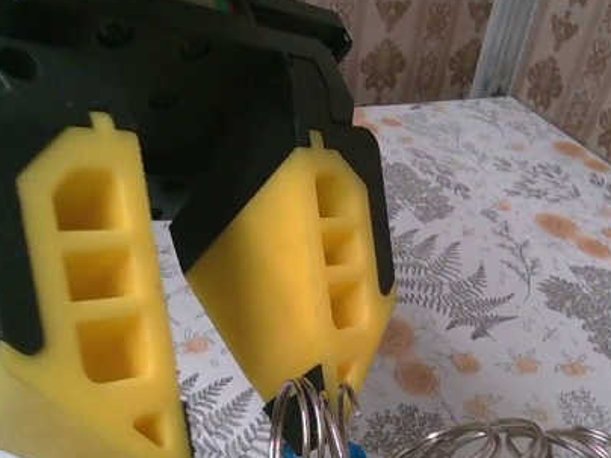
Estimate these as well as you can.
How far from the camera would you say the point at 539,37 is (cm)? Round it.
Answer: 80
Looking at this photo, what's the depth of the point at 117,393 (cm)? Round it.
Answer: 9
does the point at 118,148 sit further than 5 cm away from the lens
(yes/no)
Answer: Yes.
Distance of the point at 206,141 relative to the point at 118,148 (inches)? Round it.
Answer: 2
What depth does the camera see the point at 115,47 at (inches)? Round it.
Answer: 5
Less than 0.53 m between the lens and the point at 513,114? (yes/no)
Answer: No.
